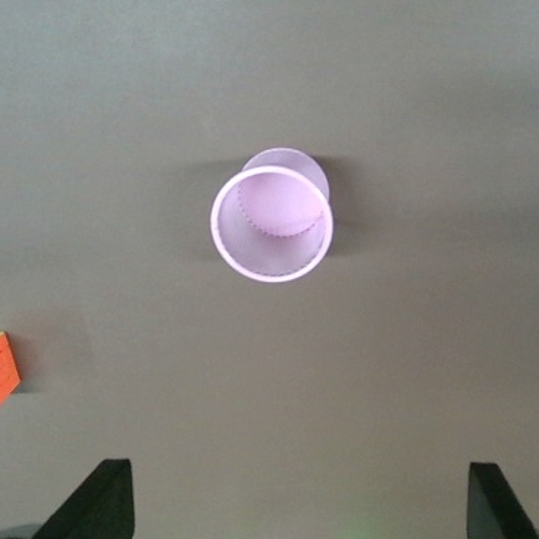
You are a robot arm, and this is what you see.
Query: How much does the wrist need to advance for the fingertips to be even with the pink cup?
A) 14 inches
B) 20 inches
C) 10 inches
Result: A) 14 inches
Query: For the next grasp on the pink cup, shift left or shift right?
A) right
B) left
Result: B) left
